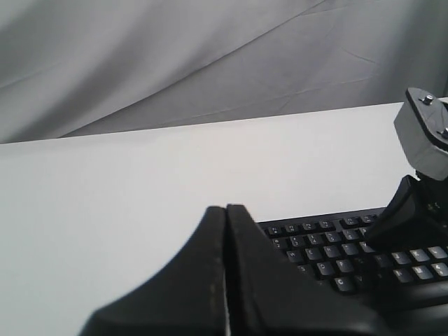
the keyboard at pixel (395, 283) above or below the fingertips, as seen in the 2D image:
below
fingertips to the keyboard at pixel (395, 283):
264 mm
